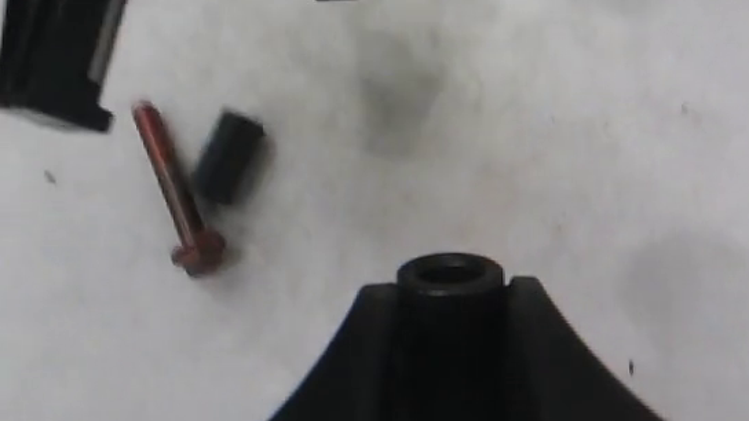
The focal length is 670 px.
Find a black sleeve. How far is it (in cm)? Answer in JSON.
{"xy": [450, 357], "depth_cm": 10.4}
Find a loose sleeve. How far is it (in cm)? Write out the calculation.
Position in the image: (230, 156)
Opposite edges: (210, 207), (248, 117)
Apparent size = sqrt((248 - 210)**2 + (207 - 117)**2) = 98 px
Actual size ~ 3.4 cm
Depth = focal length * actual size / apparent size = 670 * 3.4 / 98 = 23.2 cm
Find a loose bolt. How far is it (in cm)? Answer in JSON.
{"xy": [171, 189], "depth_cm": 23.1}
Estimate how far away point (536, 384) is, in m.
0.086
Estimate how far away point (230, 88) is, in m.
0.241
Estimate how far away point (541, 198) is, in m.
0.229
